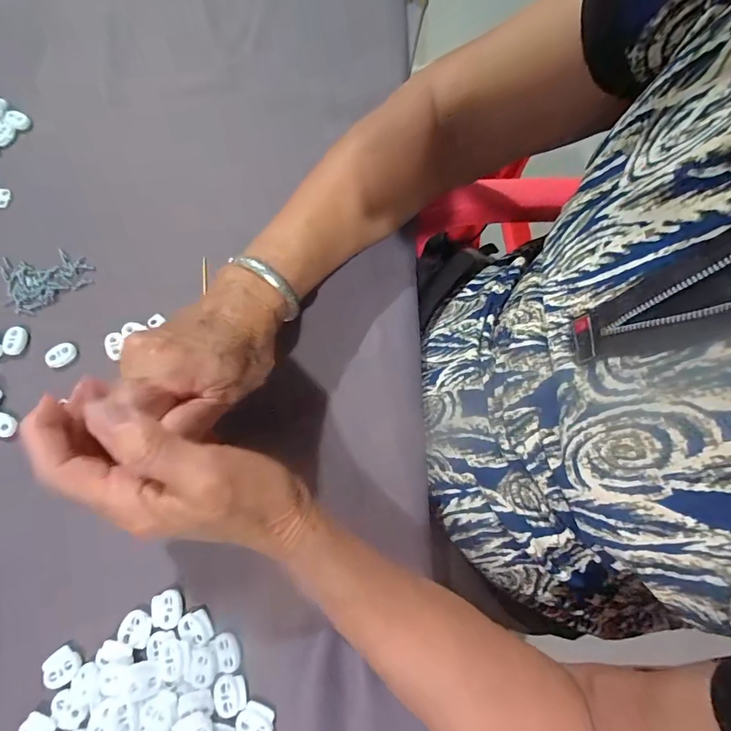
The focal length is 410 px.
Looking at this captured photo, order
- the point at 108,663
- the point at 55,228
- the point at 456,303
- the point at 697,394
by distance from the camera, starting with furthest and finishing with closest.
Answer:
1. the point at 55,228
2. the point at 456,303
3. the point at 108,663
4. the point at 697,394

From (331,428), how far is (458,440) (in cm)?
9.5

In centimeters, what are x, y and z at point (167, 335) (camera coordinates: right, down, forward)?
(-10.4, -1.5, 20.7)

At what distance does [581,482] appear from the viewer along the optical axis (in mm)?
226

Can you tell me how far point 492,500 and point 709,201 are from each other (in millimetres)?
200

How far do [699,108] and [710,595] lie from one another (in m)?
0.218

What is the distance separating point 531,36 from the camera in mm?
280

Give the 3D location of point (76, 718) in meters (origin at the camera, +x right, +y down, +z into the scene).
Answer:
(-0.173, 0.211, 0.215)

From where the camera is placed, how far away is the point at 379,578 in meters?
0.218

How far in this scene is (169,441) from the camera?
0.166 m

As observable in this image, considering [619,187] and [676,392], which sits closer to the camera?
[676,392]

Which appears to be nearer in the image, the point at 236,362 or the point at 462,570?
the point at 236,362

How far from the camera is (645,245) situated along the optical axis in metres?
0.218

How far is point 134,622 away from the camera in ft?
0.774

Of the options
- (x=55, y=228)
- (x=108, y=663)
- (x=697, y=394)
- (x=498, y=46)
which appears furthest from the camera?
(x=55, y=228)

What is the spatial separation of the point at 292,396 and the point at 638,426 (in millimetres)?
205

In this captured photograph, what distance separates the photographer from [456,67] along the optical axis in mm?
303

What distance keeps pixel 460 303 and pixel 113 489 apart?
0.958 feet

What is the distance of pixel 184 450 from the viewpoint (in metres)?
0.168

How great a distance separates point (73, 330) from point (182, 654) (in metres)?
0.483

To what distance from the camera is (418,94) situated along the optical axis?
308 millimetres

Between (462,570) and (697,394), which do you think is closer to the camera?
(697,394)

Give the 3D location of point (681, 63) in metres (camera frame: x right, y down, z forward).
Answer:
(0.143, -0.137, 0.214)
